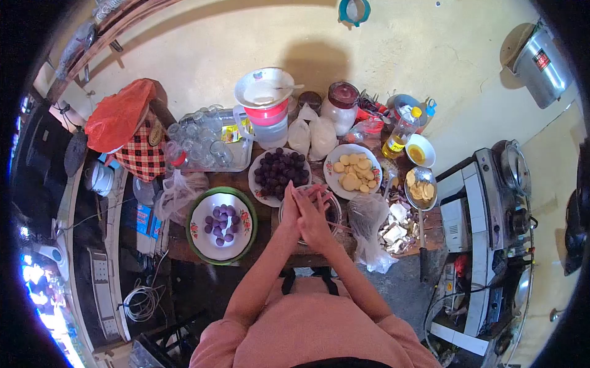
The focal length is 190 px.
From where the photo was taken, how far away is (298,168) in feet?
2.05

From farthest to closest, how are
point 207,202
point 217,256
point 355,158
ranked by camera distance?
point 355,158 → point 207,202 → point 217,256

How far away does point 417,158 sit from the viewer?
682 mm

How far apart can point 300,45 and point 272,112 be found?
230mm

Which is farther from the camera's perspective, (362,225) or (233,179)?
(233,179)

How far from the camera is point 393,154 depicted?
66.1 cm

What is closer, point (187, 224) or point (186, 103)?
point (187, 224)

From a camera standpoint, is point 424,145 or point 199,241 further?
point 424,145

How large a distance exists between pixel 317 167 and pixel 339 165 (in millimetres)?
83

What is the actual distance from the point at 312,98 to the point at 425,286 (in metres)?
1.72

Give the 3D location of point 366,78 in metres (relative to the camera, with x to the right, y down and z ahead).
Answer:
(0.248, -0.371, 0.558)

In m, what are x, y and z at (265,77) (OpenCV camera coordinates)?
(-0.087, -0.307, 0.480)

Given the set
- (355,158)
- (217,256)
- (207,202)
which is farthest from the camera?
(355,158)

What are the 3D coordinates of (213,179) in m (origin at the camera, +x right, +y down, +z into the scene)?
(-0.317, -0.019, 0.690)

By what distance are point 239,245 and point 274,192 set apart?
0.20 metres

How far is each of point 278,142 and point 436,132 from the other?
2.752ft

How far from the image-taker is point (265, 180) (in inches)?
25.35

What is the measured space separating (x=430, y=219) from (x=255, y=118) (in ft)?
2.44

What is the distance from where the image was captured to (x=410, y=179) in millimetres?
588

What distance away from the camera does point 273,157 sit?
2.162 feet

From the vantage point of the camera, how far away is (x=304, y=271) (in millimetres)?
1184

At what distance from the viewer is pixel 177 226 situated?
3.752 ft

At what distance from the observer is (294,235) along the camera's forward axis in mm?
396
